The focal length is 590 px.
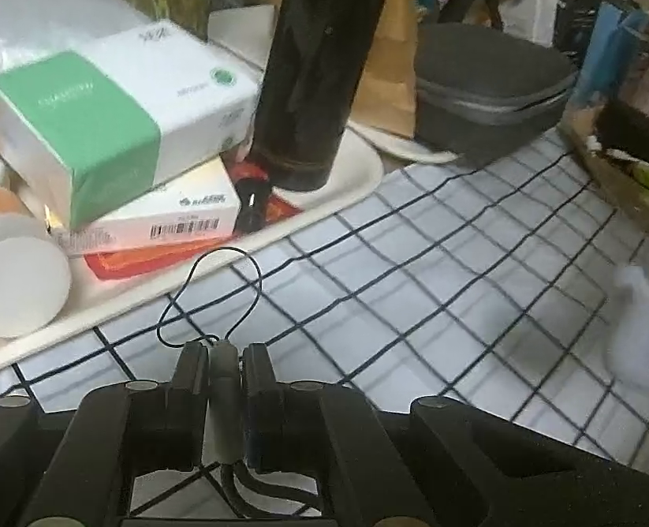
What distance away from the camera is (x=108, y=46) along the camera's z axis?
1.003 ft

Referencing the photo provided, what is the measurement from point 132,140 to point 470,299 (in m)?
0.233

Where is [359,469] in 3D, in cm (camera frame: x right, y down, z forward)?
(0.6, 2.9, 8.0)

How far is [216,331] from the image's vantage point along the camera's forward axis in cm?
30.1

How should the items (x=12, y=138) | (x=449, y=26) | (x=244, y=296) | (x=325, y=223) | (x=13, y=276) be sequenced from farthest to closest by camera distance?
(x=449, y=26)
(x=325, y=223)
(x=244, y=296)
(x=12, y=138)
(x=13, y=276)

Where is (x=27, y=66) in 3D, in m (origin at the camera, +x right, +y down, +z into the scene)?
(-0.159, -0.107, 0.275)

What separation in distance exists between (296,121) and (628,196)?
355mm

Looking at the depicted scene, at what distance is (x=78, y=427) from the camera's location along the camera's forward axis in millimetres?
85

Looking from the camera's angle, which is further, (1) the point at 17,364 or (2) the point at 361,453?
(1) the point at 17,364

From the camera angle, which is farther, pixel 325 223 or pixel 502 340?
pixel 325 223

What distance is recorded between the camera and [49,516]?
6.0 centimetres

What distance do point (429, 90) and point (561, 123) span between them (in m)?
0.247

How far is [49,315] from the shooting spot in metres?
0.250

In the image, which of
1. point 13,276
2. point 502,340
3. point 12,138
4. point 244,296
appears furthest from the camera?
point 502,340

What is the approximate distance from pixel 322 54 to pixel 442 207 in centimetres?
16.0

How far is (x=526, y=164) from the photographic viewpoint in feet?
1.764

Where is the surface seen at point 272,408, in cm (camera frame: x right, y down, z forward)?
(-1.0, 2.8, 11.1)

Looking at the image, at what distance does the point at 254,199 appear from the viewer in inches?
13.98

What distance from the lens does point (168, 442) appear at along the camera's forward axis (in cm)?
9.6

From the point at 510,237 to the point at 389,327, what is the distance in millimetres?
156

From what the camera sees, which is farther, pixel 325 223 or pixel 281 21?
pixel 325 223

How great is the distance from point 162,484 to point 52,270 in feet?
0.351

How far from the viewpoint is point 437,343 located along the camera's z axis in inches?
13.36
